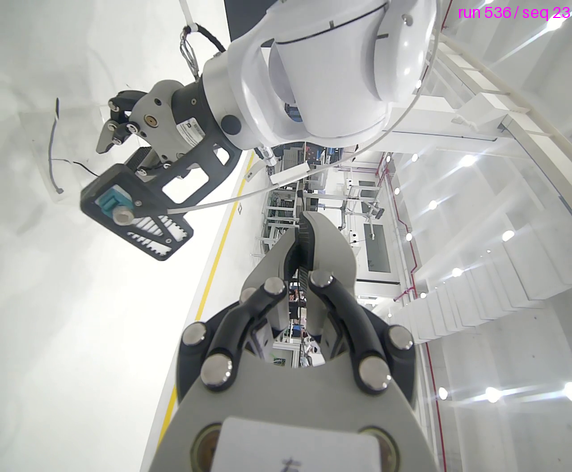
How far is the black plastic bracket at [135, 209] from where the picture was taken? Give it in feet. ~0.5 feet
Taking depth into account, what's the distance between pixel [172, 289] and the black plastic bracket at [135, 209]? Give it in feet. ~1.1 feet
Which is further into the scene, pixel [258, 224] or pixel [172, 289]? Pixel [258, 224]
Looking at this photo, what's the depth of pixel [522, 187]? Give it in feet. ~9.9 feet
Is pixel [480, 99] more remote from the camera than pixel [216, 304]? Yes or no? Yes
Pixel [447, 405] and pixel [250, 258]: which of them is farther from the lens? Pixel [447, 405]
